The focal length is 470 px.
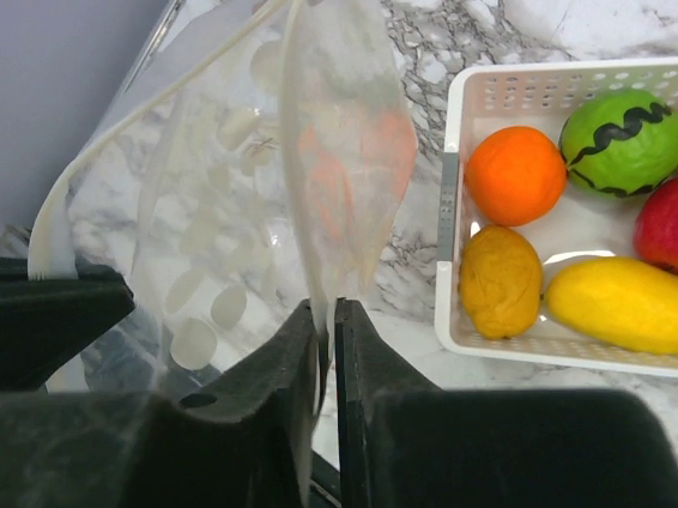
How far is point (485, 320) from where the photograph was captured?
348mm

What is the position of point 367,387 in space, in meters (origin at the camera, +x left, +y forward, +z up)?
(-0.005, 0.080, -0.023)

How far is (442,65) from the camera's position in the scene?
431mm

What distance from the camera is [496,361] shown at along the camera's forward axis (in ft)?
1.311

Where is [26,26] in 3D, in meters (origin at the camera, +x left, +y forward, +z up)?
(0.308, 0.463, 0.224)

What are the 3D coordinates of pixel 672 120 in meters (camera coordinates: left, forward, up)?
(-0.227, 0.309, 0.091)

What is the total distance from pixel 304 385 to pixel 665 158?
32.1 centimetres

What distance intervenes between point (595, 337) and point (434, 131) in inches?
8.70

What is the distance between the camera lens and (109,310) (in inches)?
5.60

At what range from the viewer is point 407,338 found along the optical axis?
424 mm

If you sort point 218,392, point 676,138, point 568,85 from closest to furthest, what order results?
point 218,392, point 676,138, point 568,85

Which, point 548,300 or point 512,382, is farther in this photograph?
point 512,382

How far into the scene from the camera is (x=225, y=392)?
0.079 m

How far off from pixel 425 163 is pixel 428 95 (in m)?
0.065

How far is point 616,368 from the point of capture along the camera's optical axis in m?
0.299

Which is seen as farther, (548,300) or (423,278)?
(423,278)

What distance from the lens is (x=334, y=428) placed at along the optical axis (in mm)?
438

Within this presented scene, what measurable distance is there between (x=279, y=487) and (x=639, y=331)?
33.3cm

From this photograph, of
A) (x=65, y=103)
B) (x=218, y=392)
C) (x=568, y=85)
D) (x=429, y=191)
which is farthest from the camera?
(x=65, y=103)

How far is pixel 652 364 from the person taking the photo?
30.0 centimetres

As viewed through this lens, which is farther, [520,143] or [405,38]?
[405,38]

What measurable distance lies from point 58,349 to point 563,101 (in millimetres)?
381

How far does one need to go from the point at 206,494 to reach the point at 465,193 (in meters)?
0.367
